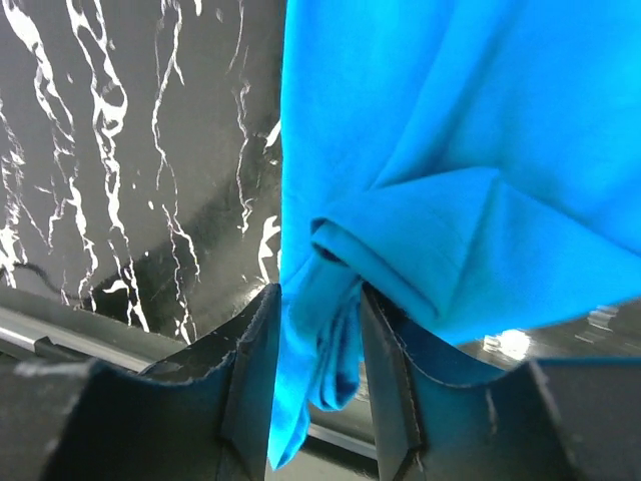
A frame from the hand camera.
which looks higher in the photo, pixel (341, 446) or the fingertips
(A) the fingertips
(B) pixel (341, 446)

(A) the fingertips

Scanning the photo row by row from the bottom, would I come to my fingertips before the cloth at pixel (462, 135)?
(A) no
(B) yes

(B) yes

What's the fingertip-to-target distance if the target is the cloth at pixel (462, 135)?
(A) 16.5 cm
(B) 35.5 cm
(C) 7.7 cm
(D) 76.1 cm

(C) 7.7 cm

